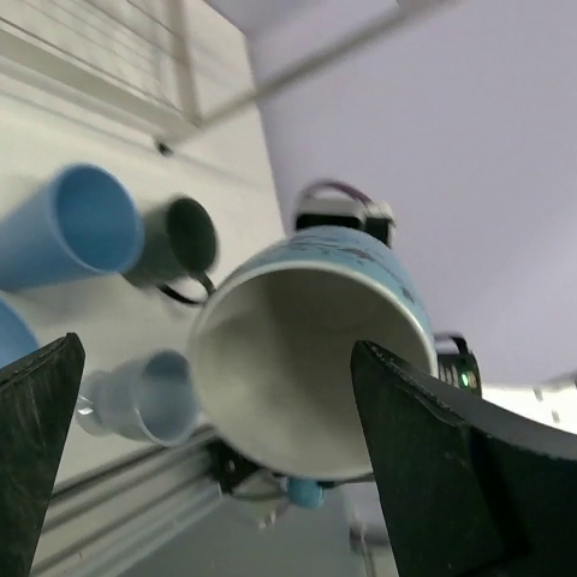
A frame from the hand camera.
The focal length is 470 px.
From the jaws, the mug @ <129, 414> is off to the left as seen in the photo.
Along the image's vertical axis, the mug @ <129, 414> is displaced from the blue tumbler @ <77, 228> in this direction: down.
To avoid the blue tumbler @ <77, 228>, the gripper should sidestep right.
